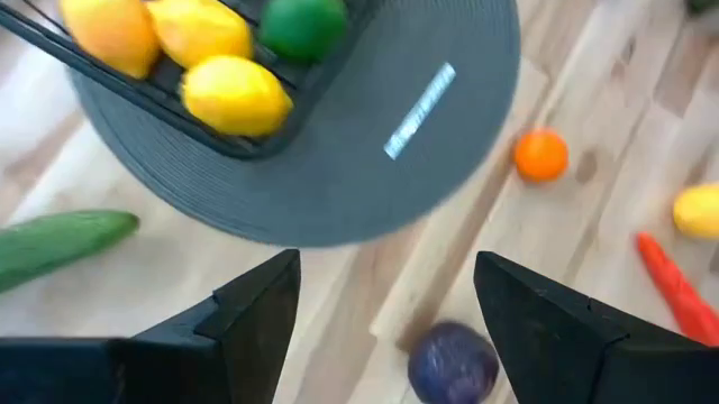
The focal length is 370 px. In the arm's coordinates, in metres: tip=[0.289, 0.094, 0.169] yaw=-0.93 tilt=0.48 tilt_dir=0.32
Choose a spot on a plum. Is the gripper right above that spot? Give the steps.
Plum: pixel (453, 369)
Where the gripper would land: (339, 253)
Offset right in the picture ≈ 0.074 m
Offset up in the picture ≈ -0.078 m
Picture right, in the arm's axes = (cos(yaw), sin(yaw)) = (cos(-0.93), sin(-0.93)) = (0.598, -0.802)
Picture up, in the arm's axes = (-sin(yaw), cos(yaw)) = (0.802, 0.598)
Move = offset right × picture right + offset up × picture up = 0.074 × (0.598, -0.802) + (-0.078) × (0.802, 0.598) = (-0.018, -0.106) m
Target = tip + move = (0.289, 0.094) + (-0.018, -0.106) = (0.271, -0.012) m
Length of the move = √((-0.018)² + (-0.106)²) = 0.108 m
Lined up (within 0.02 m)? 0.108 ≥ 0.02, so no
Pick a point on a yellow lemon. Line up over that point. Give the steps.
Yellow lemon: pixel (236, 97)
Where the gripper would land: (339, 253)
Offset right in the picture ≈ -0.071 m
Offset up in the picture ≈ 0.103 m
Picture right, in the arm's axes = (cos(yaw), sin(yaw)) = (cos(-0.93), sin(-0.93)) = (0.598, -0.802)
Picture up, in the arm's axes = (-sin(yaw), cos(yaw)) = (0.802, 0.598)
Move = offset right × picture right + offset up × picture up = -0.071 × (0.598, -0.802) + 0.103 × (0.802, 0.598) = (0.040, 0.119) m
Target = tip + move = (0.289, 0.094) + (0.040, 0.119) = (0.329, 0.213) m
Length of the move = √(0.040² + 0.119²) = 0.126 m
Lined up to begin with (within 0.02 m)? 0.126 ≥ 0.02, so no
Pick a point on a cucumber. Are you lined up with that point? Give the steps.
Cucumber: pixel (48, 241)
Where the gripper would land: (339, 253)
Offset right in the picture ≈ -0.185 m
Offset up in the picture ≈ 0.009 m
Picture right, in the arm's axes = (cos(yaw), sin(yaw)) = (cos(-0.93), sin(-0.93)) = (0.598, -0.802)
Picture up, in the arm's axes = (-sin(yaw), cos(yaw)) = (0.802, 0.598)
Move = offset right × picture right + offset up × picture up = -0.185 × (0.598, -0.802) + 0.009 × (0.802, 0.598) = (-0.103, 0.154) m
Target = tip + move = (0.289, 0.094) + (-0.103, 0.154) = (0.186, 0.248) m
Length of the move = √((-0.103)² + 0.154²) = 0.185 m
Lined up (within 0.02 m)? 0.185 ≥ 0.02, so no
